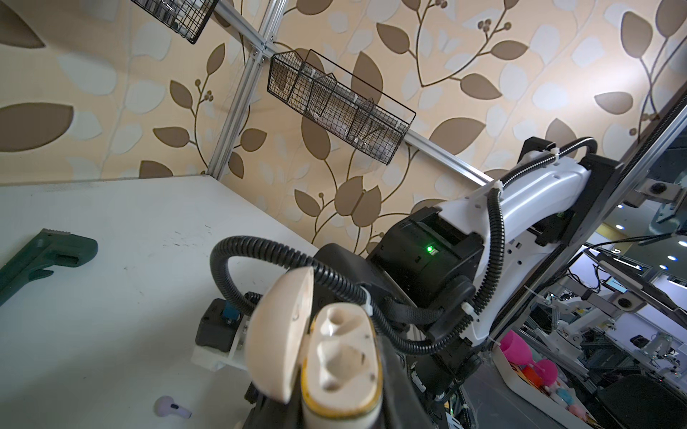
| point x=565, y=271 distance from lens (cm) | 64.8 |
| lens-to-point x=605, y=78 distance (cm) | 58.4 |
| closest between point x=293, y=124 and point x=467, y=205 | point x=467, y=205 |
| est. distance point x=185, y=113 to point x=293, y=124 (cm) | 29.1 |
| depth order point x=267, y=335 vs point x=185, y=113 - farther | point x=185, y=113 |
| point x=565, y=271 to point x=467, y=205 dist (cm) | 64.9 |
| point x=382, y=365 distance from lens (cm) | 7.3 |
